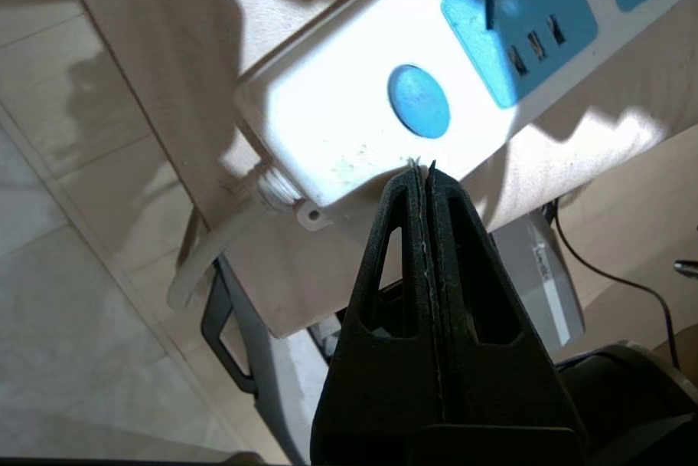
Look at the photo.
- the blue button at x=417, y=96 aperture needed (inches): 0.6
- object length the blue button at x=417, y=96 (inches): 0.8
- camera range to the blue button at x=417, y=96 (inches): 5.2
